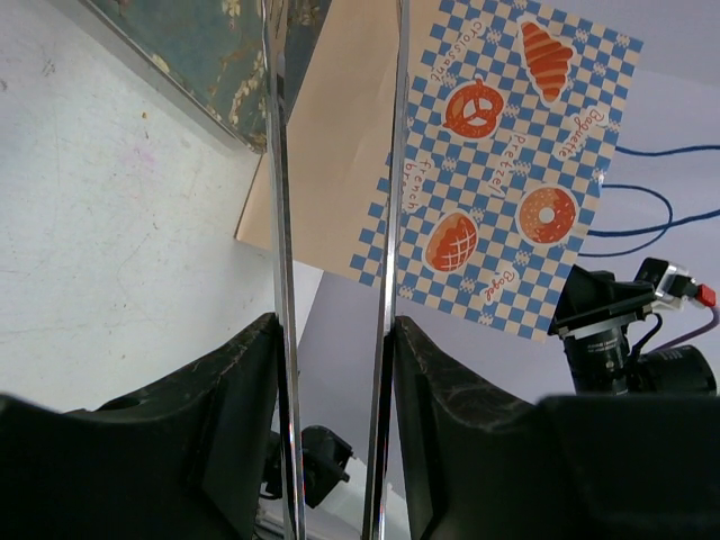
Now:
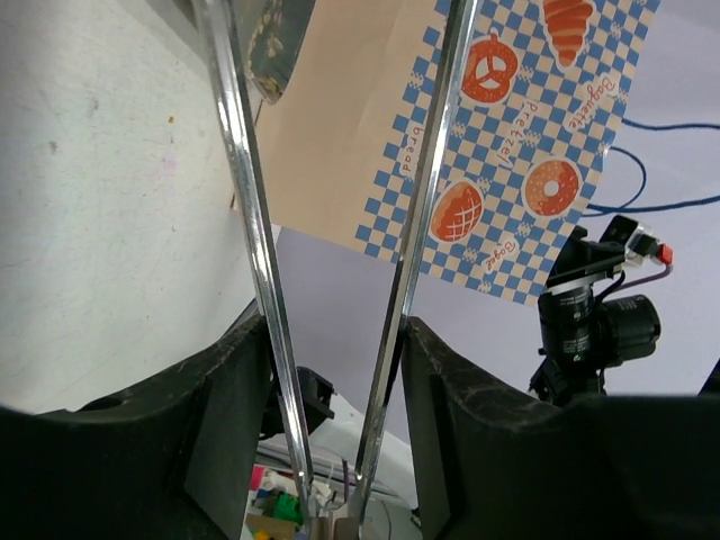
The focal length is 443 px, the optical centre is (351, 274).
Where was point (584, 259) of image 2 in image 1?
[607, 298]
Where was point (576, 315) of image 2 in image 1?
[609, 364]
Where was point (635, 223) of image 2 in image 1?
[665, 263]
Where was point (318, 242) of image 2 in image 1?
[354, 311]
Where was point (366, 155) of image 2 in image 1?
[360, 189]
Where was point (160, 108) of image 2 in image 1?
[130, 100]
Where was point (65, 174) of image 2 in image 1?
[17, 115]
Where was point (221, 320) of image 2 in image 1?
hidden
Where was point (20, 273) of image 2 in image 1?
out of view
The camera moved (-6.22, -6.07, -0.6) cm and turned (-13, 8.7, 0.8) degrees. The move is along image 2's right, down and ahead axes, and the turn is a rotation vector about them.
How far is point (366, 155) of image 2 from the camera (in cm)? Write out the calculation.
Same point in image 1: (360, 189)
Lens distortion: small
Without the rotation = (360, 189) rotated by (13, -8.7, -0.8) degrees = (288, 77)
Disparity in x = 288 − 366 = -78 px
Pixels from centre = 288 − 351 = -63 px
Depth = (focal length × move right − pixels from centre × move ahead) / disparity = (443 × (-6.22) − (-63) × (-0.6)) / (-78) = (-2755.46 − 37.8) / (-78) = -2793.26 / (-78) = 35.8 cm
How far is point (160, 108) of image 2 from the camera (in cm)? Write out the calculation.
Same point in image 1: (130, 100)
Lens distortion: small
Without the rotation = (130, 100) rotated by (13, -8.7, -0.8) degrees = (-5, -53)
Disparity in x = -5 − 160 = -165 px
Pixels from centre = -5 − 351 = -356 px
Depth = (focal length × move right − pixels from centre × move ahead) / disparity = (443 × (-6.22) − (-356) × (-0.6)) / (-165) = (-2755.46 − 213.6) / (-165) = -2969.06 / (-165) = 18.0 cm
